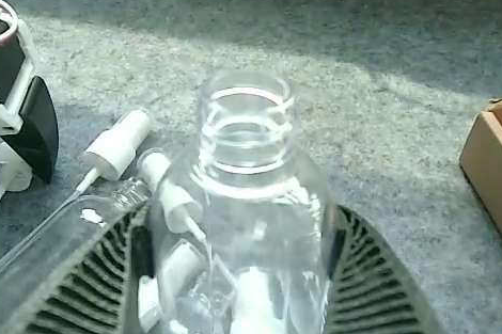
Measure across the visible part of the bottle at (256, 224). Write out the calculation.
Real size ~ 4.2 cm
Edge pixels: (152, 224), (335, 224)
Size in pixels = 335 - 152 = 183 px
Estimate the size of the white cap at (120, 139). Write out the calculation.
Real size ~ 4.4 cm
Edge pixels: (96, 172), (144, 109)
Size in pixels = sqrt((144 - 96)**2 + (172 - 109)**2) = 79 px
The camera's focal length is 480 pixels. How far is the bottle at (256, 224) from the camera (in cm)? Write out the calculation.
Depth = focal length * real size / size in pixels = 480 * 4.2 / 183 = 11.0 cm
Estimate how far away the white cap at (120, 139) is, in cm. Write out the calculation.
Depth = focal length * real size / size in pixels = 480 * 4.4 / 79 = 26.7 cm
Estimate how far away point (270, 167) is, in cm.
10.1
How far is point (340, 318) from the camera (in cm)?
8.7
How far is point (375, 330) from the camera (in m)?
0.083
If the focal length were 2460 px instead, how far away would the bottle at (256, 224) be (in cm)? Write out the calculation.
Depth = focal length * real size / size in pixels = 2460 * 4.2 / 183 = 56.5 cm
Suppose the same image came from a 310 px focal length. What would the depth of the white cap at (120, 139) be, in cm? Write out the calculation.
Depth = focal length * real size / size in pixels = 310 * 4.4 / 79 = 17.3 cm
